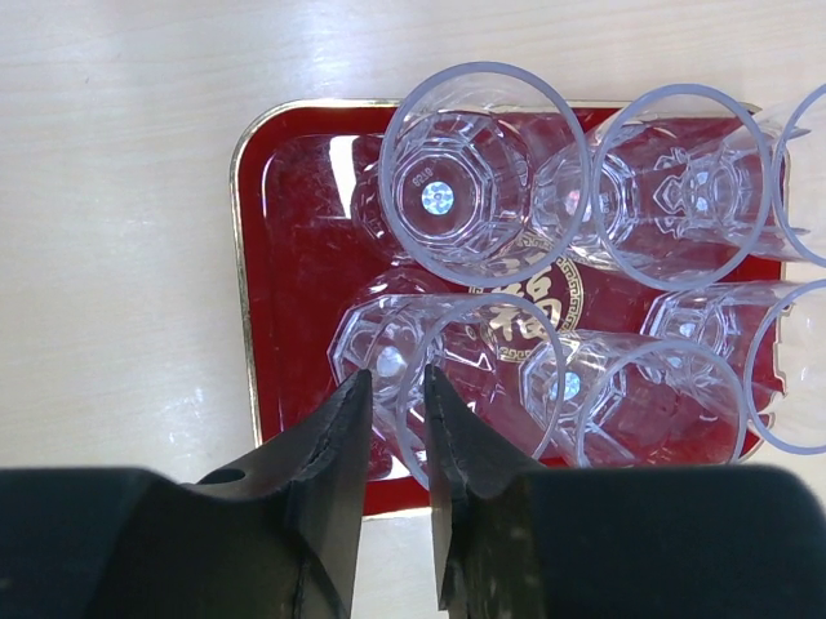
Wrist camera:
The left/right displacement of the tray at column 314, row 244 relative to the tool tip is 36 millimeters to the left.
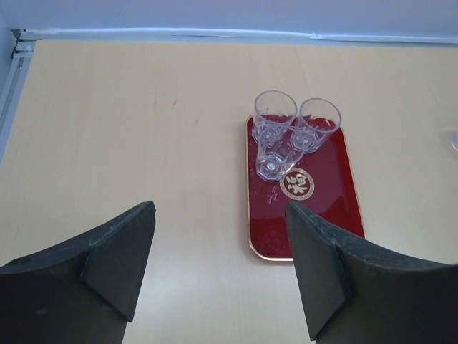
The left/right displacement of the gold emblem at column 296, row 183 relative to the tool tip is 108 millimeters to the right.
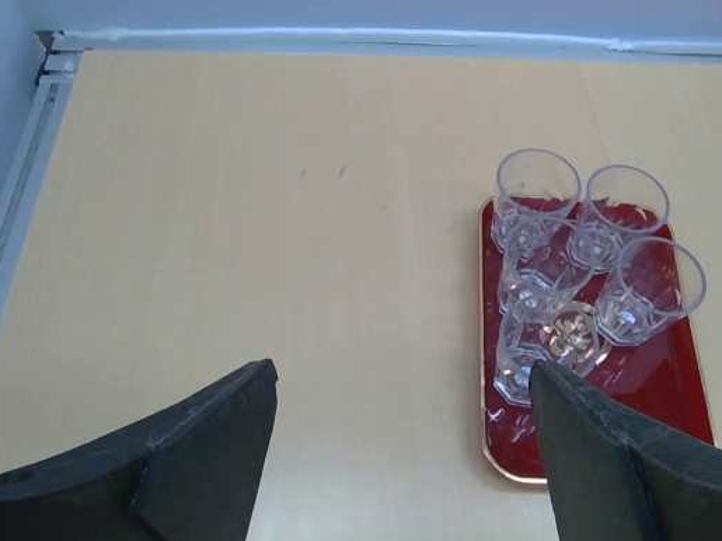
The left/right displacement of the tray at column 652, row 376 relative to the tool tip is 177 millimeters to the right.
